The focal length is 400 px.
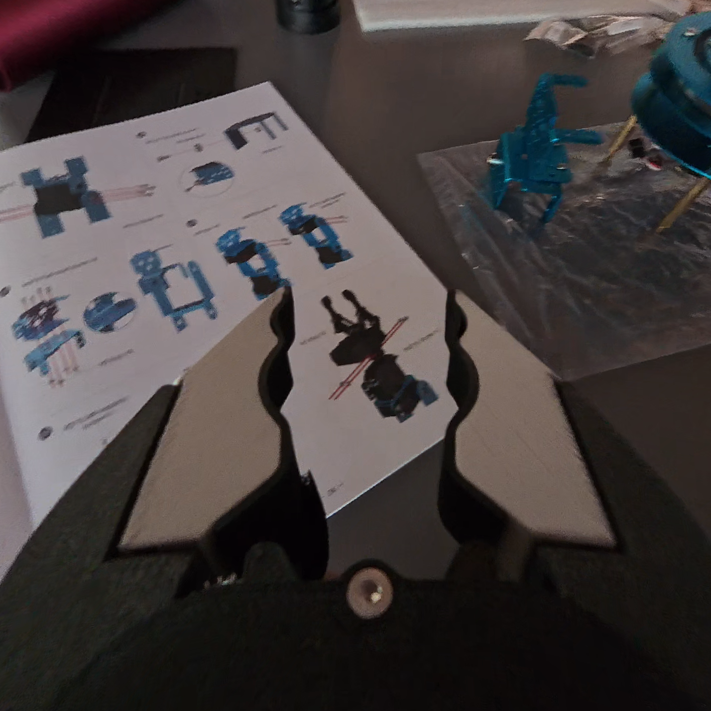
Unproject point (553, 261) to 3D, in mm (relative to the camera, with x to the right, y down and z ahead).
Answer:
(116, -55, 226)

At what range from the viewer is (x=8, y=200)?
0.782 ft

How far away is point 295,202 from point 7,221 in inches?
6.27

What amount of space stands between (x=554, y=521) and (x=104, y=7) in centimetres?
42.5

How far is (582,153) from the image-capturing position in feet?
0.873

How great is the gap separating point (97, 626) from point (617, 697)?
6.2 centimetres

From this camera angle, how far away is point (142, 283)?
218mm

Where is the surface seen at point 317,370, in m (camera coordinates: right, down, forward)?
(-0.018, 0.007, 0.199)

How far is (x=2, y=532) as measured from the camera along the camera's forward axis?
0.548 feet

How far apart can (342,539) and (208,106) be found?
29.6 cm

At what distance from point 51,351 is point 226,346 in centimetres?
14.5

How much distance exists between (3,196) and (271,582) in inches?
11.48

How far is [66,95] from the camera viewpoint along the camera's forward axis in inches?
11.47

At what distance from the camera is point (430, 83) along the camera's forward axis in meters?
0.301

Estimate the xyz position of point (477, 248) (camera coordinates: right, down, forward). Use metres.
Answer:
(0.073, -0.063, 0.231)

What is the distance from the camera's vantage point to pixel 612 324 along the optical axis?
8.20 inches

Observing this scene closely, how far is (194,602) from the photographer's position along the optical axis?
0.054 metres

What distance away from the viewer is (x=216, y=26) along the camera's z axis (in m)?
0.335
